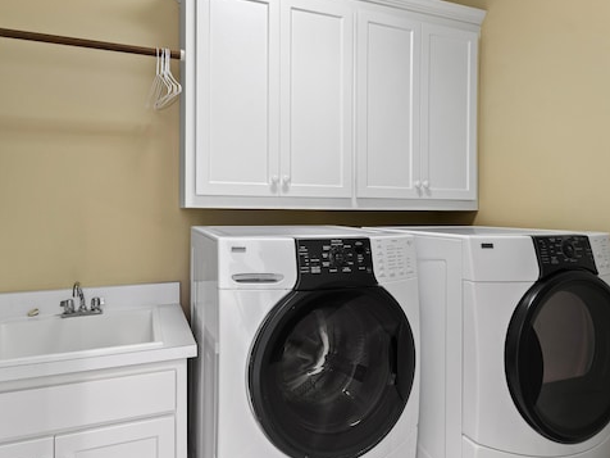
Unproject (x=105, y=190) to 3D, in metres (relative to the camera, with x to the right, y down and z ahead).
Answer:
(-0.92, -0.18, 1.89)

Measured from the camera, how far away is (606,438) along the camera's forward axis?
1.54 m

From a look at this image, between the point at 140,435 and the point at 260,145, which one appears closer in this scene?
the point at 140,435

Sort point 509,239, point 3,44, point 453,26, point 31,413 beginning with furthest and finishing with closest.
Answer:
point 453,26 > point 3,44 > point 509,239 > point 31,413

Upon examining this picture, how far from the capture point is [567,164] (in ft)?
6.09

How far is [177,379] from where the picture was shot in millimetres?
1409

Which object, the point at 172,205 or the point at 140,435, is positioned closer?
the point at 140,435

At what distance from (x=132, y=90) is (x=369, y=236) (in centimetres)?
131

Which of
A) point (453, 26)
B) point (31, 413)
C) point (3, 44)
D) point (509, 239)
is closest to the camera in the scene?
point (31, 413)

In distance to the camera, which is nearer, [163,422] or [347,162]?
[163,422]

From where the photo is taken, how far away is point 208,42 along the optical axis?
168 cm

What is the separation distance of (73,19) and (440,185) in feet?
6.23

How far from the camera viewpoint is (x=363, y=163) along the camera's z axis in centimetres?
199

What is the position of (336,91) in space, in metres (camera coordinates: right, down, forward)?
(0.14, -0.63, 1.92)

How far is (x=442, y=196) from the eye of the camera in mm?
2189

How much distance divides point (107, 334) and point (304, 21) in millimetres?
1622

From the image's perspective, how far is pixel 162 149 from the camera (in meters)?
1.98

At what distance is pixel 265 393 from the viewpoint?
1255mm

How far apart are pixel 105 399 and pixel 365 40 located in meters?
1.81

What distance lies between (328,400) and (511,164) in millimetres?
1482

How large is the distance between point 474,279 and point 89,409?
1303 millimetres

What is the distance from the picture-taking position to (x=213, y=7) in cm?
168

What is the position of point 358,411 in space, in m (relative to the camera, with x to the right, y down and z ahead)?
(0.17, 0.59, 1.39)
